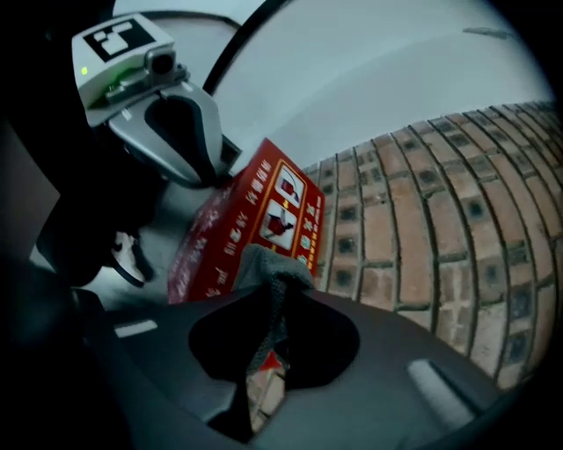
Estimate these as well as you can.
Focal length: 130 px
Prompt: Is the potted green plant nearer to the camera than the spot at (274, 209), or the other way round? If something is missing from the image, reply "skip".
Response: skip

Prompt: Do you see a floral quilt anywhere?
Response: no

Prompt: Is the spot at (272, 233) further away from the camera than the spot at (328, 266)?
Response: no

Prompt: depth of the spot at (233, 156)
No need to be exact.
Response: Roughly 68 cm.

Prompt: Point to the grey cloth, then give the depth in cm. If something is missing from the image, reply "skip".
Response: (271, 273), 10 cm

